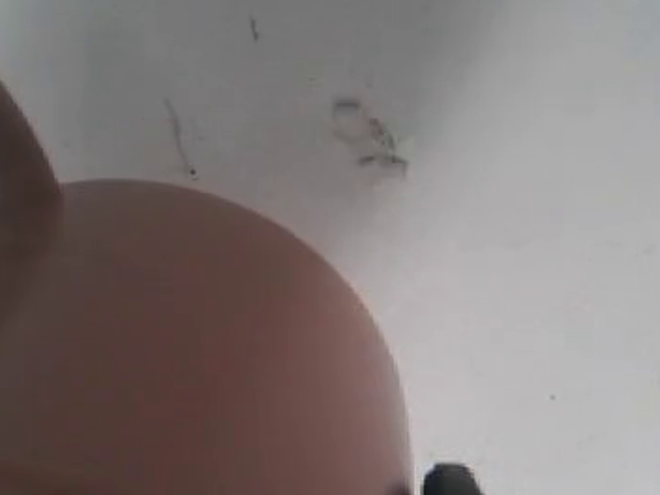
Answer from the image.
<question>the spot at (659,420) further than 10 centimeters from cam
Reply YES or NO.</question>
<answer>YES.</answer>
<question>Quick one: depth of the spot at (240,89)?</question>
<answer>17.7 centimeters.</answer>
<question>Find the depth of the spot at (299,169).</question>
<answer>18.0 centimeters.</answer>
